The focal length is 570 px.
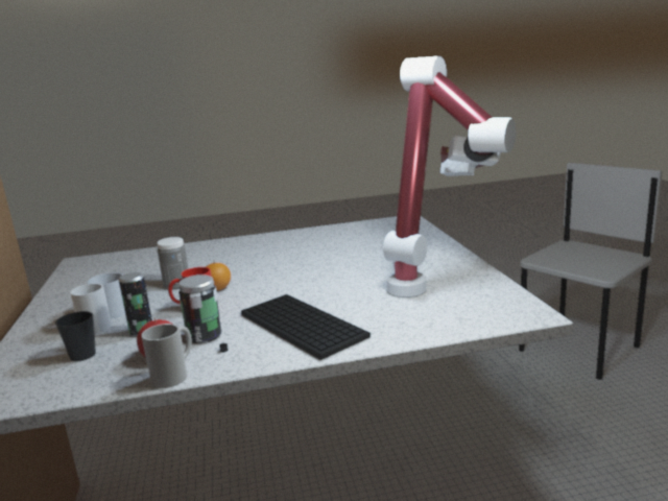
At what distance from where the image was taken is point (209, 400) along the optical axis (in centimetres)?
256.9

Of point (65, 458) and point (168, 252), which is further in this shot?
point (65, 458)

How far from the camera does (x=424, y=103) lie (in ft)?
4.262

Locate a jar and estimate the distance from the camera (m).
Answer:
[171,260], 1.476 m

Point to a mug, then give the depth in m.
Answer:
[92,304], 1.264 m

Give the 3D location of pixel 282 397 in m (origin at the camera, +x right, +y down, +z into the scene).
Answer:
(-0.229, 0.651, 2.551)

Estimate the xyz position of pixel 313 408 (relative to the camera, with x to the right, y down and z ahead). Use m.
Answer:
(-0.087, 0.674, 2.450)

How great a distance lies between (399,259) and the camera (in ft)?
4.393

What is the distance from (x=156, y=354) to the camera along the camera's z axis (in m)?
1.021

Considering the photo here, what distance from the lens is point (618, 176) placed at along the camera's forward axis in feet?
8.529

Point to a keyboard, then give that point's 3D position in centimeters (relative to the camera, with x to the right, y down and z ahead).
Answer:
(306,326), at (-5.8, 15.9, 120.6)

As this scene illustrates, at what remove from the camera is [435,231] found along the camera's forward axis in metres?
1.830

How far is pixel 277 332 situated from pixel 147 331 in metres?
0.270

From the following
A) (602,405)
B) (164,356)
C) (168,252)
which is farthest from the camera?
(602,405)

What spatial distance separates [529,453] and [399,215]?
1241mm

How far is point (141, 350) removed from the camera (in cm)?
111.5

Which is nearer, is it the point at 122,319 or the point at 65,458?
the point at 122,319

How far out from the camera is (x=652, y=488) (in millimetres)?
1880

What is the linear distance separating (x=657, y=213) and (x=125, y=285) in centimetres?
229.2

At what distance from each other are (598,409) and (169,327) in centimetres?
190.4
